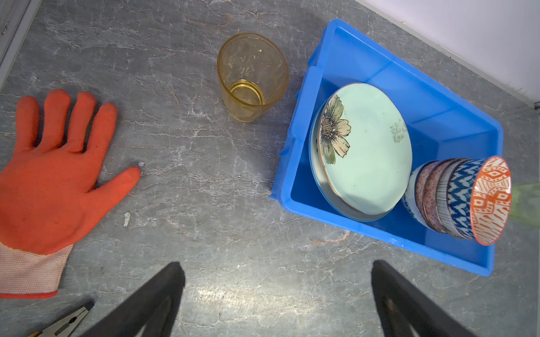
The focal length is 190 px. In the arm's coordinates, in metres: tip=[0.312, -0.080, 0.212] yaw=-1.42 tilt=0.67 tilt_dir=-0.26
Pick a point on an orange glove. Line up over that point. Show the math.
Orange glove: at (53, 207)
Where the gripper would land: (231, 221)
Error right in the image: about -0.200 m
Error up in the image: about 0.024 m
Image right, in the arm's axes = (cos(yaw), sin(yaw)) = (cos(-1.42), sin(-1.42)) = (0.150, -0.989)
Image up, in the arm's axes = (-sin(yaw), cos(yaw)) = (0.989, 0.150)
Move = error right * image right + error up * image up = -0.200 * (0.150, -0.989) + 0.024 * (0.989, 0.150) = (-0.006, 0.201) m
Target = tip + move = (0.312, -0.080) + (-0.006, 0.201) = (0.306, 0.121) m
Distance to move = sqrt((-0.006)^2 + 0.201^2) = 0.201 m
Lined up already (within 0.02 m)? 0.201 >= 0.02, so no
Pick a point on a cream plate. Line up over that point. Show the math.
Cream plate: at (364, 141)
Where the gripper would land: (231, 221)
Error right in the image: about 0.214 m
Error up in the image: about 0.119 m
Image right, in the arm's axes = (cos(yaw), sin(yaw)) = (cos(-1.42), sin(-1.42)) = (0.150, -0.989)
Image up, in the arm's axes = (-sin(yaw), cos(yaw)) = (0.989, 0.150)
Move = error right * image right + error up * image up = 0.214 * (0.150, -0.989) + 0.119 * (0.989, 0.150) = (0.150, -0.194) m
Target = tip + move = (0.312, -0.080) + (0.150, -0.194) = (0.462, -0.274) m
Distance to move = sqrt(0.150^2 + (-0.194)^2) = 0.245 m
Lined up already (within 0.02 m)? 0.245 >= 0.02, so no
